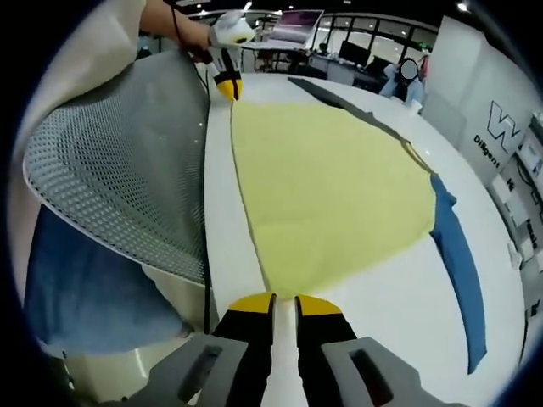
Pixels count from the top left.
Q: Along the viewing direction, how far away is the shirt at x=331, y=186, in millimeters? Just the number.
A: 217
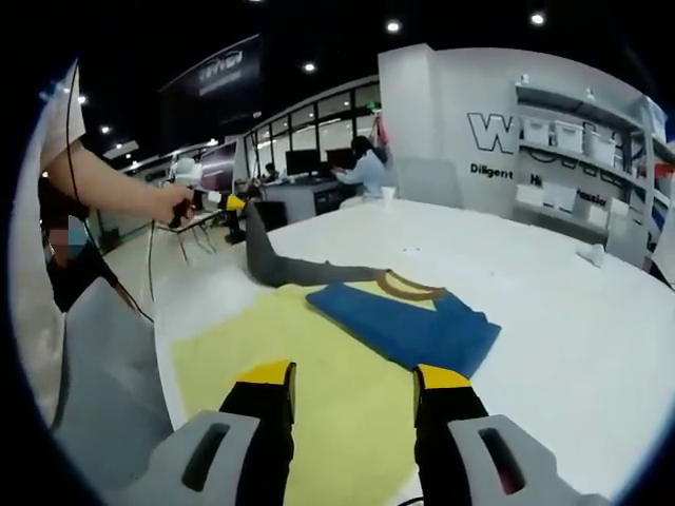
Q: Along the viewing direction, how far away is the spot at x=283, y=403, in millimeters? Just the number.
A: 69
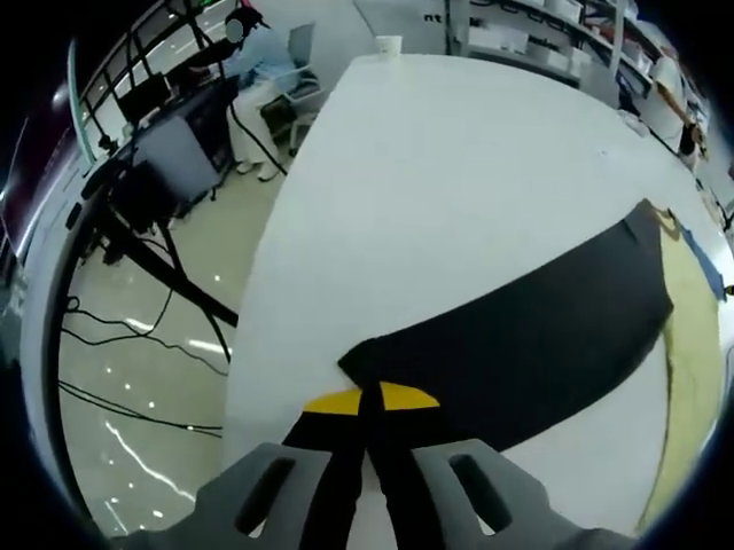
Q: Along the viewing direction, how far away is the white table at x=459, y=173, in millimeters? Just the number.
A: 210
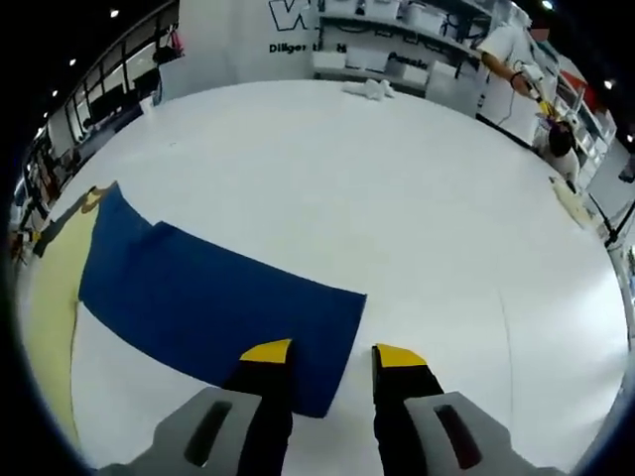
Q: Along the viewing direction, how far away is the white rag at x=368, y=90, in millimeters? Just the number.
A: 462
